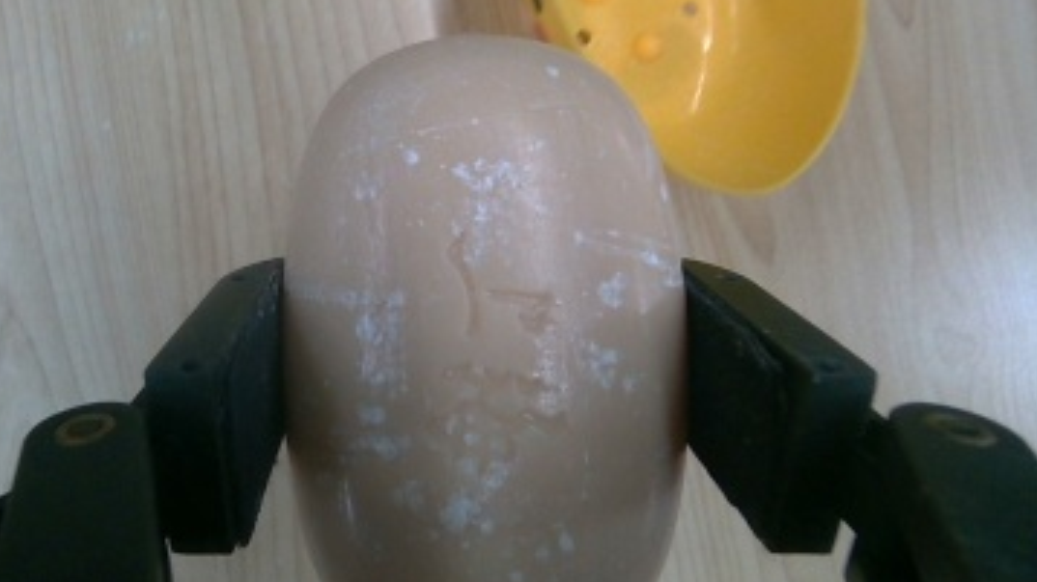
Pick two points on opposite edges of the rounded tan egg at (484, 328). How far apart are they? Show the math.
True span ≈ 4.8 cm
Endpoints: (285, 328), (682, 328)
Apparent span = 682 − 285 = 397 px
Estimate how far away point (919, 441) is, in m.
0.061
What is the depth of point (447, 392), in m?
0.069
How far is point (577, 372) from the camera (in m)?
0.069
